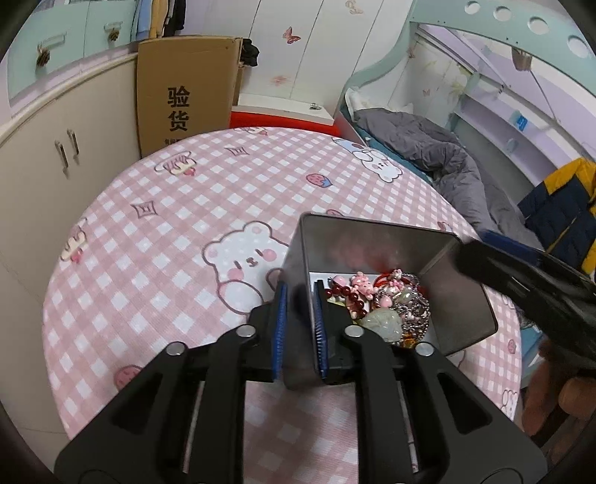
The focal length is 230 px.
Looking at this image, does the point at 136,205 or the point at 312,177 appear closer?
the point at 136,205

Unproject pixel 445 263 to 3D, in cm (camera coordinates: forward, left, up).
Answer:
(17.4, -13.0, -3.0)

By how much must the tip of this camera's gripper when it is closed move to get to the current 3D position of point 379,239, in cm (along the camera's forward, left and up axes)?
(3.3, -5.9, 2.8)

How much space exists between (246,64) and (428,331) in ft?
5.004

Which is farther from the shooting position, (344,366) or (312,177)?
(312,177)

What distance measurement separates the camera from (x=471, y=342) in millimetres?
127

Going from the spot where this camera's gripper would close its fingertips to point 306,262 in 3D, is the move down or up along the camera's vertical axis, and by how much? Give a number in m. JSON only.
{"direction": "up", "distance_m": 0.019}

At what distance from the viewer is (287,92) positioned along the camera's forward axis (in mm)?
1465

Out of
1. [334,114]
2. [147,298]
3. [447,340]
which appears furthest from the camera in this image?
[334,114]

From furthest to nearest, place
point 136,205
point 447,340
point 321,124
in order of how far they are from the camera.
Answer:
point 321,124 > point 136,205 > point 447,340

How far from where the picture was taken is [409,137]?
46.98 inches

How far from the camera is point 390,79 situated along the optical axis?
56.33 inches

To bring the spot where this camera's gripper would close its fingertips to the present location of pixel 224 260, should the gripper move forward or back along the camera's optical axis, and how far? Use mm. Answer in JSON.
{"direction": "forward", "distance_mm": 43}

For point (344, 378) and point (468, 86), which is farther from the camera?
point (468, 86)

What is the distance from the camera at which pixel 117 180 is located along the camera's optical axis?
0.194 m

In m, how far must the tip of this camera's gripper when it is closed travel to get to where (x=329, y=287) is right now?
0.053

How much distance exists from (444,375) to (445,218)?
12.94 inches

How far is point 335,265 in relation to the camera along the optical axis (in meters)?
0.181

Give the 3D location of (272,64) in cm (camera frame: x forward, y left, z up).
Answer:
(128.8, 18.6, 114.4)

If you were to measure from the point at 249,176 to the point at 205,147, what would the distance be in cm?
8.5

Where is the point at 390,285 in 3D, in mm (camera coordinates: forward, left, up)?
(184, -78, -48)

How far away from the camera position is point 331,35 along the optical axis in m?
1.152

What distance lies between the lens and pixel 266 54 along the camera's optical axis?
47.91 inches

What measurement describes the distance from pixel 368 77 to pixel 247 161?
5.490 feet

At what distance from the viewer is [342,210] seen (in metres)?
0.252

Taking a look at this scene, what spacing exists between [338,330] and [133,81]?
1.140m

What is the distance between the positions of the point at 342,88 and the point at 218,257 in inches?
68.90
